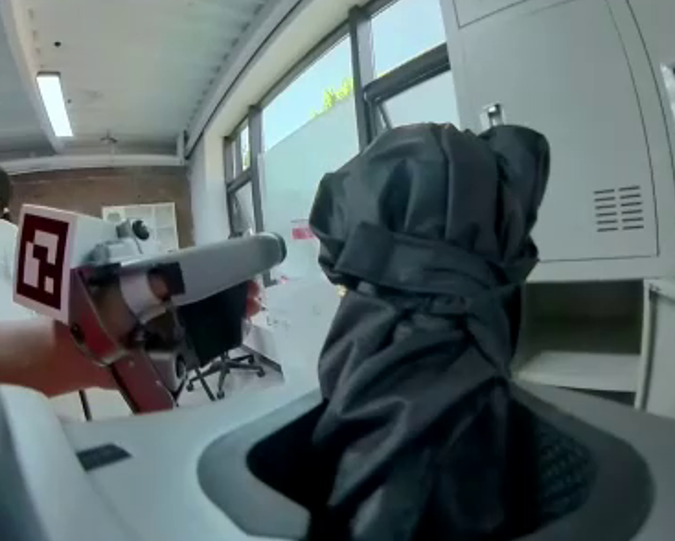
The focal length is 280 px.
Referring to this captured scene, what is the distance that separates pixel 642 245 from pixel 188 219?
189.81 inches

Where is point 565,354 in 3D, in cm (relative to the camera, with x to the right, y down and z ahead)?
(47.0, 19.8, 45.5)

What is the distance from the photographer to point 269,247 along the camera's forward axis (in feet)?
0.658

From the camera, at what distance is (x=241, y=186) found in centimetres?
331.3

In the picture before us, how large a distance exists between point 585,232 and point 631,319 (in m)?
0.456

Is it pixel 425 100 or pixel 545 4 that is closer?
pixel 545 4

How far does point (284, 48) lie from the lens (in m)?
1.874

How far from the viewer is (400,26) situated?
1.288 m

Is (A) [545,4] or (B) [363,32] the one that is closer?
(A) [545,4]

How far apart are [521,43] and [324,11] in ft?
6.098

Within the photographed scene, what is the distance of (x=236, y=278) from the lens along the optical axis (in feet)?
0.636

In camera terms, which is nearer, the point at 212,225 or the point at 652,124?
the point at 652,124

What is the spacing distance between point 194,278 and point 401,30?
6.068 feet

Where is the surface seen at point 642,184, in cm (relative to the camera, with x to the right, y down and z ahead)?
(38.6, -10.6, 20.6)

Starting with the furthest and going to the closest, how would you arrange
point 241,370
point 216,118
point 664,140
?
point 216,118, point 241,370, point 664,140

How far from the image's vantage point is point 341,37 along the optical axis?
5.409ft

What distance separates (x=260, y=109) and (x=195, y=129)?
119.1cm

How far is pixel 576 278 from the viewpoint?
30.5cm

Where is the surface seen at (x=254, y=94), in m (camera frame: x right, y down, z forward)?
(-0.919, -1.704, 2.550)

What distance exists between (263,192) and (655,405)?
3.067 metres

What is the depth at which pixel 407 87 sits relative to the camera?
1327mm

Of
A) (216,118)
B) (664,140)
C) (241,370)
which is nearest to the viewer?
(664,140)

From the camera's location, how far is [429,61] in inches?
43.82
